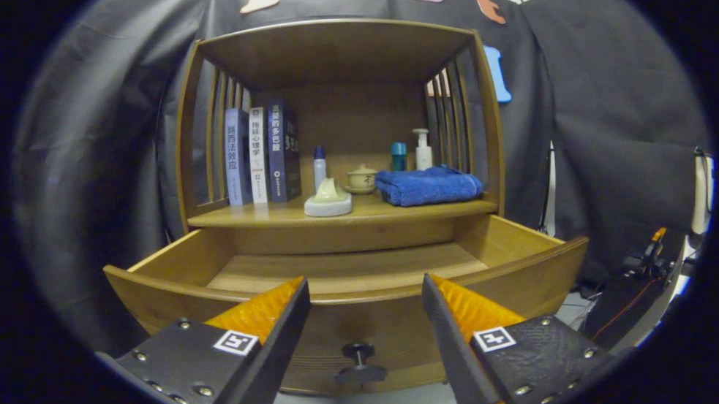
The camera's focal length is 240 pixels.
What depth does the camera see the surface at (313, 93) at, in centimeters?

about 64.2 cm

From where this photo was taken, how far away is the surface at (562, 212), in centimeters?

about 86.3 cm

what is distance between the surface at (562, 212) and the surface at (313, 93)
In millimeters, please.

about 1242 mm

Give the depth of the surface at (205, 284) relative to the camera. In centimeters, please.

about 33.0 cm

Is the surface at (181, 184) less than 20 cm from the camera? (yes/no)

no

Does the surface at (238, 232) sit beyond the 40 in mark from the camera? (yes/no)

no

